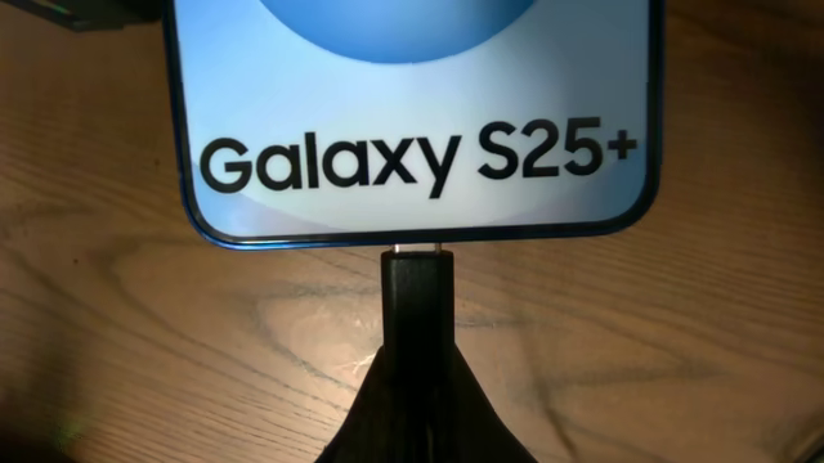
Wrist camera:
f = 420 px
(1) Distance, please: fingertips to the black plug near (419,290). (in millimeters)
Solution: 35 mm
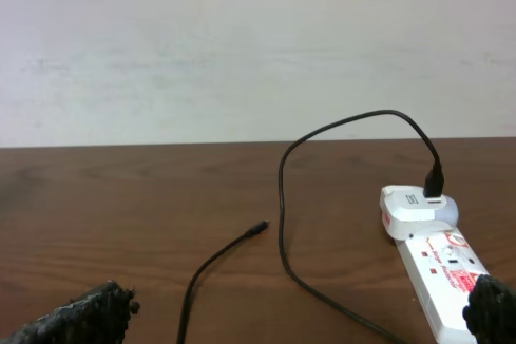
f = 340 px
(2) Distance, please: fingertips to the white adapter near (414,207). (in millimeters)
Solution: 268 mm
